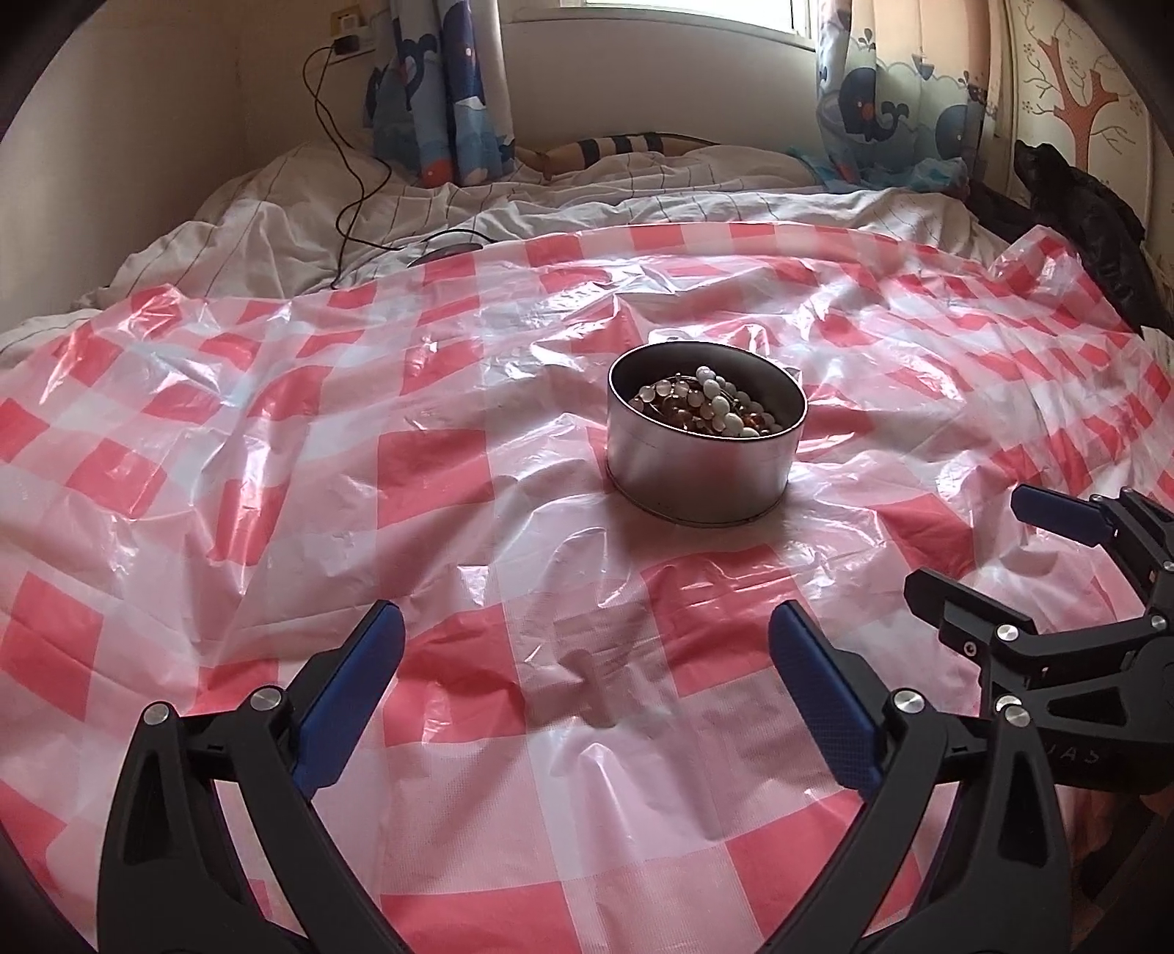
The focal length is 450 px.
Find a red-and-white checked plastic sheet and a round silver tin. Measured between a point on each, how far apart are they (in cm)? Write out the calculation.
Red-and-white checked plastic sheet: at (456, 456), depth: about 21.9 cm
Round silver tin: at (705, 470), depth: about 18.4 cm
Difference in the image plane: about 11.4 cm
Depth difference = 21.9 - 18.4 = 3.5 cm
Distance = sqrt(difference in the image plane^2 + depth difference^2) = sqrt(11.4^2 + 3.5^2) = 11.9 cm
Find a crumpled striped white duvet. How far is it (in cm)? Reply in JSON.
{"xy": [294, 213], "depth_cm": 46.8}
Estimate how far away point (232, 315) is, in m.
0.36
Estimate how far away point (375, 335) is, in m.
0.34
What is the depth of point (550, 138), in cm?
74.7
